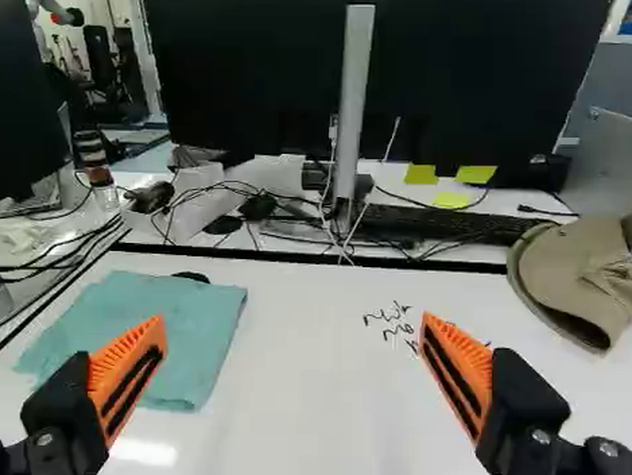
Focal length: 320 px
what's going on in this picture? a gripper with two orange-padded fingers is over a white desk with a folded teal cloth, a tan cap, some black scribbles and a tangle of cables below dark monitors.
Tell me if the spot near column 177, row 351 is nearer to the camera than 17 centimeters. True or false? False.
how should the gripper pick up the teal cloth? pinch an edge and lift gently
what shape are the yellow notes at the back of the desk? they look roughly square, like flat sticky notes.
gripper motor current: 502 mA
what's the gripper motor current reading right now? 502 mA
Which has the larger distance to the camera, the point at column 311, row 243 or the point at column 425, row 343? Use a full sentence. Of the pair the point at column 311, row 243 and the point at column 425, row 343, the one farther out is the point at column 311, row 243.
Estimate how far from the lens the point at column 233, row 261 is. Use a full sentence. The point at column 233, row 261 appears at a camera distance of 58.6 centimeters.
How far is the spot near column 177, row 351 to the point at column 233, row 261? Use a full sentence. The actual distance between the spot near column 177, row 351 and the point at column 233, row 261 is close to 23.1 centimeters.
